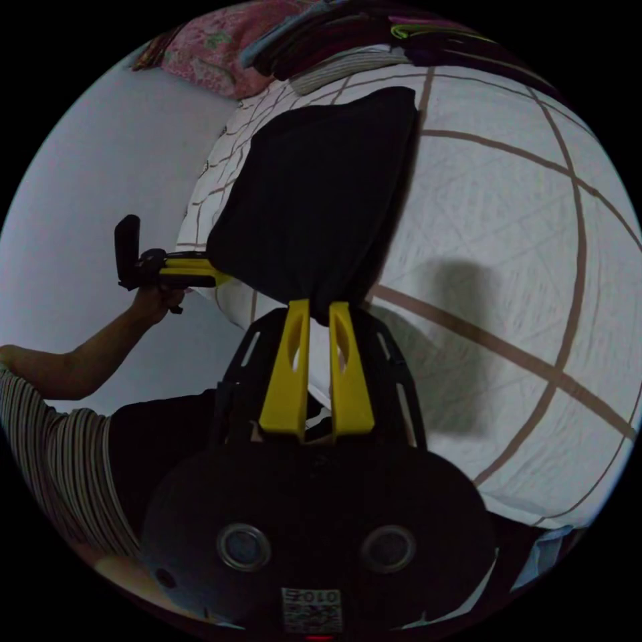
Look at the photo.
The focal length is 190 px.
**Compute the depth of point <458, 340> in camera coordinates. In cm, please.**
around 14.3 centimeters

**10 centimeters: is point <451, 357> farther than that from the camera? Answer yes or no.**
yes

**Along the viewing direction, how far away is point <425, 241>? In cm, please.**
around 16.0 centimeters

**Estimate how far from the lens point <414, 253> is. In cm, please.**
around 16.8 centimeters

